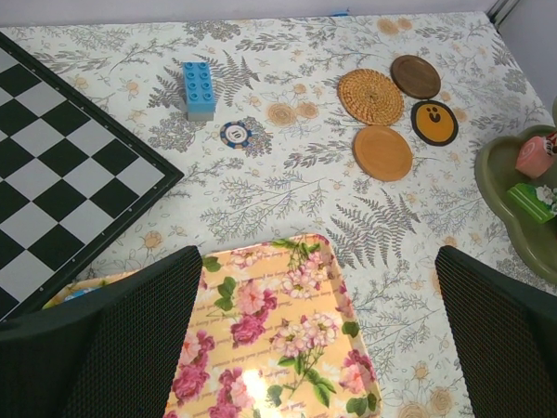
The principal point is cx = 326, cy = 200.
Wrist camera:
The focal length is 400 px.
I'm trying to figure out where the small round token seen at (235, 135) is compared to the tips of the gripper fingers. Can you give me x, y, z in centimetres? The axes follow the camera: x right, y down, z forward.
(-11.5, -10.3, 36.6)
